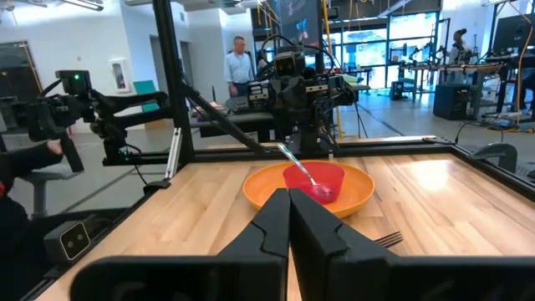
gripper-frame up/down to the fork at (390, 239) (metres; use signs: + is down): +0.20
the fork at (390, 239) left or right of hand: right
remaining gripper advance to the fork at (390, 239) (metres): 0.22
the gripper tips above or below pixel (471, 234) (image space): above
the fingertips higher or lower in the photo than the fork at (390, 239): higher
